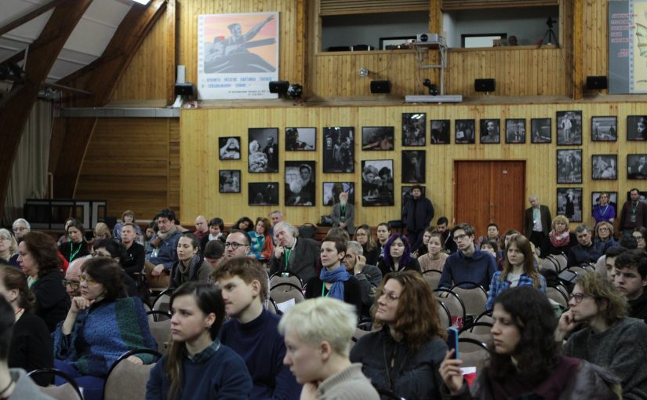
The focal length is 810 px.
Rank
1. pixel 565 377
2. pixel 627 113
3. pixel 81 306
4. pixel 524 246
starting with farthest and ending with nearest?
pixel 627 113 → pixel 524 246 → pixel 81 306 → pixel 565 377

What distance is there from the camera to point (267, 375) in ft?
14.8

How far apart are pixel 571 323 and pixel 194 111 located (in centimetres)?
1703

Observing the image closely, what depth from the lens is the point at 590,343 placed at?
438 centimetres

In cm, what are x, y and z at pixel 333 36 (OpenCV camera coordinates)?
(27, -433, 2138)

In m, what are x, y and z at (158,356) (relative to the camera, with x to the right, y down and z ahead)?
(-1.02, 0.97, 4.98)

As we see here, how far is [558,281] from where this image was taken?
8641mm

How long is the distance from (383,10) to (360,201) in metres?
4.77

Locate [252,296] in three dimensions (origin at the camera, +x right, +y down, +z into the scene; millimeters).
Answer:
(-405, 551, 4633)

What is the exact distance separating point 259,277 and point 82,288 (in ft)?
4.46

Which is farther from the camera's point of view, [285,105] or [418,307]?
[285,105]

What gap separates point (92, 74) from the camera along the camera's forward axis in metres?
21.5

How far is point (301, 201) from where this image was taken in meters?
19.9

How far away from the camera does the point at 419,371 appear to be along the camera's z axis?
4.25m

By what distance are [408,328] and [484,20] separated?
17.4 meters

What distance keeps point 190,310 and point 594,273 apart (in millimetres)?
2206

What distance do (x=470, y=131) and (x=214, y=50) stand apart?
6930 millimetres

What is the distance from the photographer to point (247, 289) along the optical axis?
4625mm

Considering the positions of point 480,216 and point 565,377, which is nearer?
point 565,377

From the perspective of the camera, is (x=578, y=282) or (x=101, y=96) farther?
(x=101, y=96)

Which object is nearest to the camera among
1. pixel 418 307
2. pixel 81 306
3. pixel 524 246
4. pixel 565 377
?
pixel 565 377

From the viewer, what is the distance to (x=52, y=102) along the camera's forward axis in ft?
71.8

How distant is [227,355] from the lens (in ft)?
13.0
